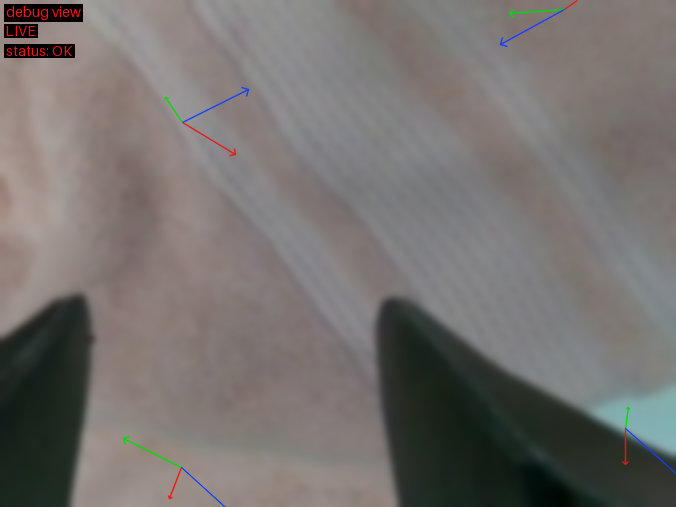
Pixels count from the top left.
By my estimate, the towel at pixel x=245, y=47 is 20 centimetres from the camera.
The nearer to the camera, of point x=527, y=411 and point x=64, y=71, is point x=527, y=411.
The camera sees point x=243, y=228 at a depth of 22 centimetres.
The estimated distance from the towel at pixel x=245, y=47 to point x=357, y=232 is 5 centimetres.
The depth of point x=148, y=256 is 23 centimetres.
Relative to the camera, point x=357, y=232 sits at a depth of 22 centimetres.
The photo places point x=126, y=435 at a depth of 25 centimetres.
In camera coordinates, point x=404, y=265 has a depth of 22 centimetres.
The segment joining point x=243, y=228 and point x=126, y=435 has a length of 8 centimetres.
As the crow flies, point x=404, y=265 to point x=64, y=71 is 10 centimetres.
